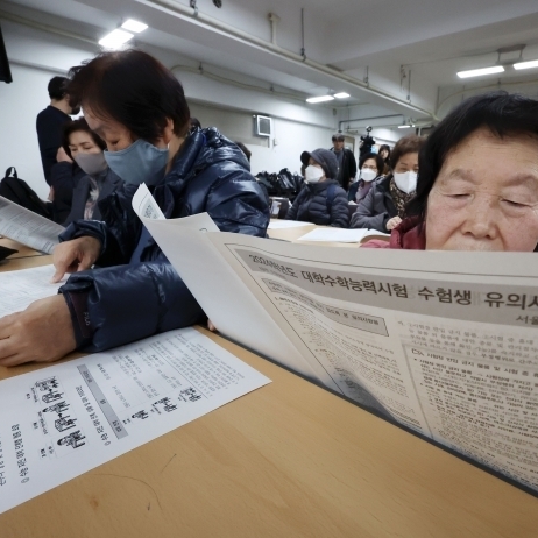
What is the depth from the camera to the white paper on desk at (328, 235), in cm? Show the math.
Edge pixels: (298, 239), (367, 230)
Actual size parallel to the image plane ≈ 32.6 cm
Apparent size = √((367 − 298)² + (239 − 230)²) = 70 px
Focal length ≈ 340 px
Distance from the camera = focal length × actual size ÷ apparent size = 340 × 32.6 ÷ 70 = 158.3 cm
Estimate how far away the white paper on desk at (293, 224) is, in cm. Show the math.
Edge pixels: (268, 223), (314, 223)
Actual size parallel to the image plane ≈ 27.6 cm
Apparent size = 314 − 268 = 46 px
Distance from the camera = focal length × actual size ÷ apparent size = 340 × 27.6 ÷ 46 = 204.0 cm
